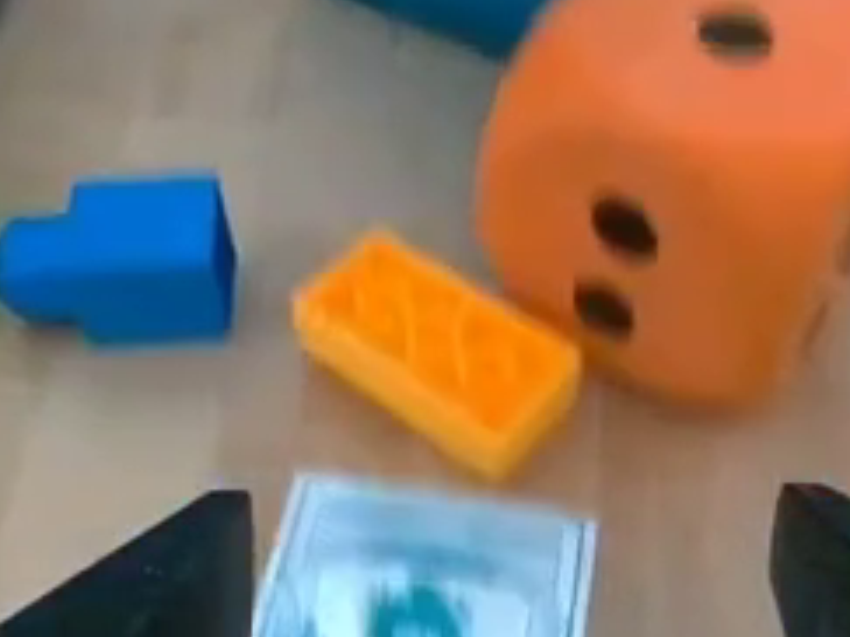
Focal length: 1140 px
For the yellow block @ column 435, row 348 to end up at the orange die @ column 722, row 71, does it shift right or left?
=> right
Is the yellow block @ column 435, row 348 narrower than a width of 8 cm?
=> Yes.
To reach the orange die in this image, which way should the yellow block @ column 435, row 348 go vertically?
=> up
